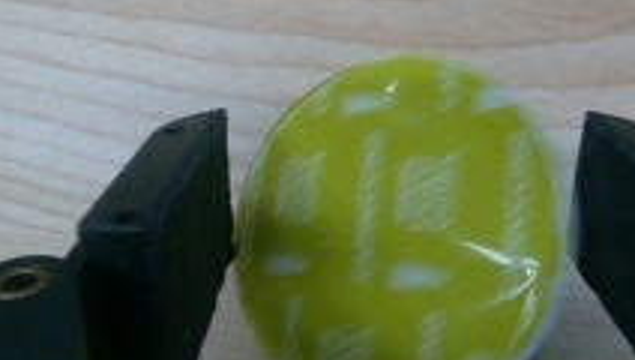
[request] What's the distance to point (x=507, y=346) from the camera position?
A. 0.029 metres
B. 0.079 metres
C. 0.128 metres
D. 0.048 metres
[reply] B
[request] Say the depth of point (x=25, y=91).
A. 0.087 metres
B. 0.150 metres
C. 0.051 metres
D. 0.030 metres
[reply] B
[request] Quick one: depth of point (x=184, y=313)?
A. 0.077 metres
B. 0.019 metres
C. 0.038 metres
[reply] A
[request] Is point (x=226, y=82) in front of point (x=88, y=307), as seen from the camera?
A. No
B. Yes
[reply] A
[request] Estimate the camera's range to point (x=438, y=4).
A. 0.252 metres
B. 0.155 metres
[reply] B
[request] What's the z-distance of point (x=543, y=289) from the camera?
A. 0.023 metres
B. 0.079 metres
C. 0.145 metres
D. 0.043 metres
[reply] B
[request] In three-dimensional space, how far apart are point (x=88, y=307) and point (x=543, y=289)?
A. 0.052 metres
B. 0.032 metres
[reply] A
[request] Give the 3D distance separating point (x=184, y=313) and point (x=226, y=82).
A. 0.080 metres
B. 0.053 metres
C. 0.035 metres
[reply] A
